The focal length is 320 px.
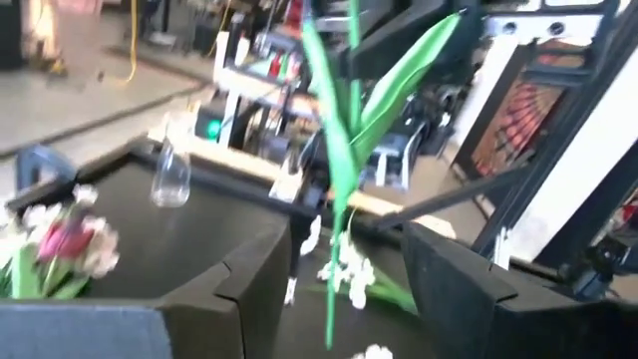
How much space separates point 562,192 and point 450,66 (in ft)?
8.84

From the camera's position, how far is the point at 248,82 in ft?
5.26

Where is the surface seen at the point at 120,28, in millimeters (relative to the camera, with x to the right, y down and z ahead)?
(-3285, -2515, 5225)

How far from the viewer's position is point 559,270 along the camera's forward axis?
72.0cm

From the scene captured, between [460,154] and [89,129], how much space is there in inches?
146.05

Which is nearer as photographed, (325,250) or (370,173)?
(325,250)

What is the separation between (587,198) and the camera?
2.12 meters

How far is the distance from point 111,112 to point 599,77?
326.0 cm

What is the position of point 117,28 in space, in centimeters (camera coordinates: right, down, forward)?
(-331.3, -249.9, 519.2)

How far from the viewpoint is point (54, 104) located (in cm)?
260.6

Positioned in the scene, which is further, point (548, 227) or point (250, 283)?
point (548, 227)

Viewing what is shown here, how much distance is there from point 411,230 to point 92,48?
207.93 inches

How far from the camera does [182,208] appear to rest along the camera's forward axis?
1.758 feet

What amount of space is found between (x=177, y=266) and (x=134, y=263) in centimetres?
5.2

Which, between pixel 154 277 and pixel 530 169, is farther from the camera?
pixel 530 169

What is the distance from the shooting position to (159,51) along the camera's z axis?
5116mm

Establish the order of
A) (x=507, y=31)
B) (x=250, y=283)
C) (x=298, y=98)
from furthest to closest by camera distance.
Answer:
(x=298, y=98), (x=507, y=31), (x=250, y=283)

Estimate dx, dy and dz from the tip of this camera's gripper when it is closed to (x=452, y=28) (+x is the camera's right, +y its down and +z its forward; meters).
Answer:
(0.059, -0.100, 0.059)

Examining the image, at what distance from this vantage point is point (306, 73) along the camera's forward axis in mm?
1767

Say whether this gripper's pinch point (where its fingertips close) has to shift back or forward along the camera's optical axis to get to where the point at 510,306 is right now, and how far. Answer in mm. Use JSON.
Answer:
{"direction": "back", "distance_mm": 53}

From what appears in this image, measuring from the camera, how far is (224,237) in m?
0.51

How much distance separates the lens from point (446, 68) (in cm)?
18.1

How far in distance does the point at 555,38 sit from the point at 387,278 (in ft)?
1.32

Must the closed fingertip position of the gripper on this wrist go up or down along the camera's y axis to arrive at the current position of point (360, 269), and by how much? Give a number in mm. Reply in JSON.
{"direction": "down", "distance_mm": 113}

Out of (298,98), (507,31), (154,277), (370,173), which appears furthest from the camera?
(370,173)

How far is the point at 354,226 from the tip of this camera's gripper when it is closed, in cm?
54.3

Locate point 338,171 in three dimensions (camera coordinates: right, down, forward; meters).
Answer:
(0.010, -0.006, 0.181)
